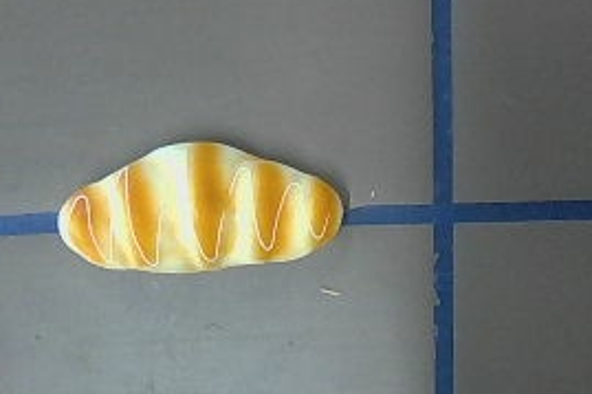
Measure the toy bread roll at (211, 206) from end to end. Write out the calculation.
Physical size: about 13.4 cm
Endpoints: (62, 206), (342, 206)
Size in the image = 342 - 62 = 280 px
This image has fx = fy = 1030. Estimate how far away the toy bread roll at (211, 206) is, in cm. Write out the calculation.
Depth = focal length * physical size / size in the image = 1030 * 13.4 / 280 = 49.3 cm
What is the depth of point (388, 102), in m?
0.50
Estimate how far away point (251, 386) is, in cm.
52.8
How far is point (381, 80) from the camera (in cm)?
50.2
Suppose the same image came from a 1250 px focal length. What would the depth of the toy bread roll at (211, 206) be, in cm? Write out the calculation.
Depth = focal length * physical size / size in the image = 1250 * 13.4 / 280 = 59.8 cm
